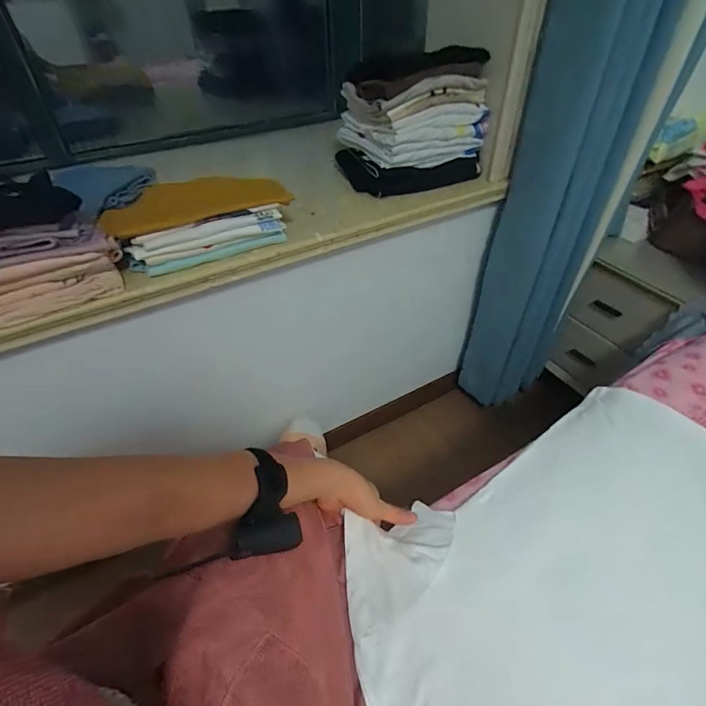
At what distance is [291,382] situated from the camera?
1205 millimetres

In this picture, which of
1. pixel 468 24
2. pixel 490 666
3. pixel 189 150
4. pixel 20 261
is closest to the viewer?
pixel 490 666

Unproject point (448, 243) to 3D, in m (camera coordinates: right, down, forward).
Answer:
(0.249, -0.287, 1.111)

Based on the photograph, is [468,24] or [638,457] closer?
[638,457]

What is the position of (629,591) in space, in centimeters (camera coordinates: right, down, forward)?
(33.0, 28.4, 50.7)

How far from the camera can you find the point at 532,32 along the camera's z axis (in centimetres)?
78.3

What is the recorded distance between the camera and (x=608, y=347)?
1.16m

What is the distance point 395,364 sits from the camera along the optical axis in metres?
1.33

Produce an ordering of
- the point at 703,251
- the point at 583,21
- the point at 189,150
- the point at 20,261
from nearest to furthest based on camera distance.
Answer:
the point at 20,261 → the point at 583,21 → the point at 703,251 → the point at 189,150

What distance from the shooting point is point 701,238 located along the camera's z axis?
1.02 meters

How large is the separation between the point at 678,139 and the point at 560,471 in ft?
3.17

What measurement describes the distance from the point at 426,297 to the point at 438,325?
0.328 feet

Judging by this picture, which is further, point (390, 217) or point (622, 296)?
point (622, 296)

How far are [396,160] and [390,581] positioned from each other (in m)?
0.74

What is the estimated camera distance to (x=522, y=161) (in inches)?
36.47

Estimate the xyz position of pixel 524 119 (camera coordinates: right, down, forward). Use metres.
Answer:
(0.352, -0.480, 0.873)

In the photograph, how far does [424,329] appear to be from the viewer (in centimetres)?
129.5

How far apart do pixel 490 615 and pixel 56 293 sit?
2.365 ft

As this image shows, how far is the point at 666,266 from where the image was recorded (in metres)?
1.09

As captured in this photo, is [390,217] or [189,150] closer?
[390,217]

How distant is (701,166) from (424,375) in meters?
0.84

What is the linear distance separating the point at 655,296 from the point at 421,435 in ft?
2.32

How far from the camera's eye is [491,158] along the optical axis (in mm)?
948
